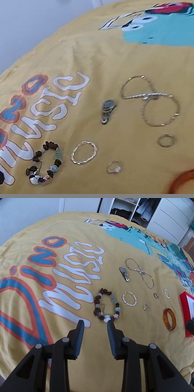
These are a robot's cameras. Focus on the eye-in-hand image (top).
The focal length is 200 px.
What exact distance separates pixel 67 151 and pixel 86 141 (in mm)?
33

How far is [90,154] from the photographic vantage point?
269 millimetres

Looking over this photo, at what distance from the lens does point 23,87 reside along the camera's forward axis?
554 mm

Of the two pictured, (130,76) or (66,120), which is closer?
(66,120)

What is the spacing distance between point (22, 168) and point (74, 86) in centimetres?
20.6

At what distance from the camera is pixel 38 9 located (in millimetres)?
1758

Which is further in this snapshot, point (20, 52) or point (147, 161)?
point (20, 52)

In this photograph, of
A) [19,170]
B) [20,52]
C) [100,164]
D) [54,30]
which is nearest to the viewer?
[100,164]

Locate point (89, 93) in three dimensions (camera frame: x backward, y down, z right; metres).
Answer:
(-0.393, -0.007, -0.015)

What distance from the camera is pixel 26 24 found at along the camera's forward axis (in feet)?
5.481

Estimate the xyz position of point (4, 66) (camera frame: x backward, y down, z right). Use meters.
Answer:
(-1.539, -0.299, -0.777)

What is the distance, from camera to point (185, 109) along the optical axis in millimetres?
272

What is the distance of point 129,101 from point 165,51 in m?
0.170

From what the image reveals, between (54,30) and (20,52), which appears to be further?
(54,30)

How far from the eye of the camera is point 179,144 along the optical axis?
0.751 feet

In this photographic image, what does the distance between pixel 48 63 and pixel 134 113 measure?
39.3 cm

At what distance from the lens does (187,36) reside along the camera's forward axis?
0.459 metres

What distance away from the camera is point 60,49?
68.8 cm

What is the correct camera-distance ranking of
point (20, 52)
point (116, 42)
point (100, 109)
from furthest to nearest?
point (20, 52)
point (116, 42)
point (100, 109)

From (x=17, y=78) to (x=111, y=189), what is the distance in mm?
553

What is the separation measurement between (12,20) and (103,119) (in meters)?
1.629

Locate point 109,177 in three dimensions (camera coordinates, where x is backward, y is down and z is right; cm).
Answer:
(-22.7, 9.8, 1.4)

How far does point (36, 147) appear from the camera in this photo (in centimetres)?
32.1
